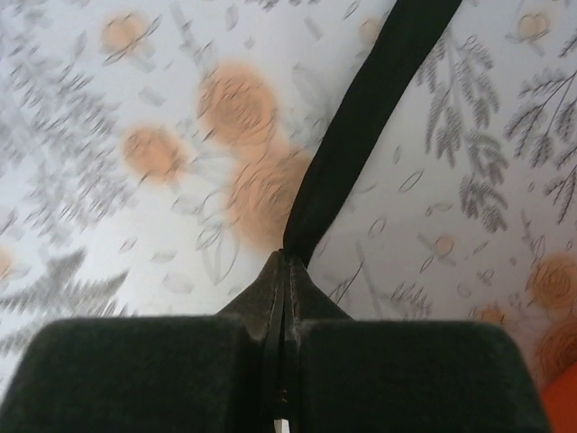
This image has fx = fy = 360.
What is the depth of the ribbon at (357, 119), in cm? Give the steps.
Real size ≈ 2.0 cm
Edges: (339, 108), (380, 132)
Size in pixels = sqrt((380 - 339)^2 + (132 - 108)^2) = 48 px
Distance = focal length * real size / size in pixels = 360 * 2.0 / 48 = 15.0 cm
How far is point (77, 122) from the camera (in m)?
0.137
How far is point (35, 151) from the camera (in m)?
0.137
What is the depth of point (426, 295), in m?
0.168
